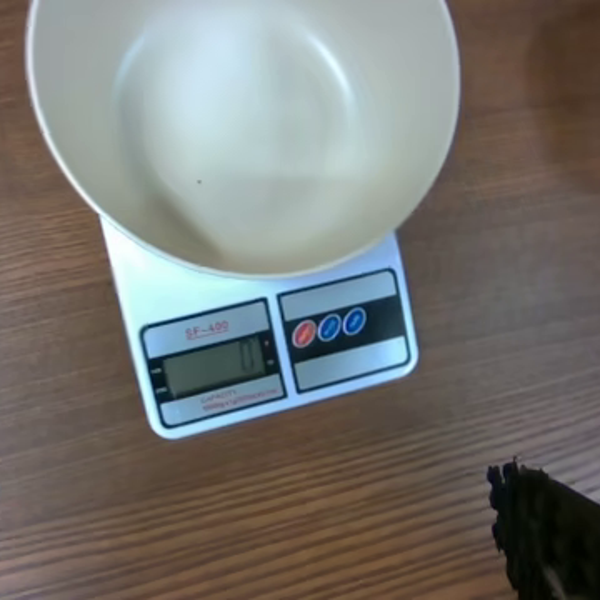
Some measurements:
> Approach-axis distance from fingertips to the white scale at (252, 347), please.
17.5cm
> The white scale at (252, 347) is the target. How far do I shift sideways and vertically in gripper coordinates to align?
left 0.2cm and down 7.5cm
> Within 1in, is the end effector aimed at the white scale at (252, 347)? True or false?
false
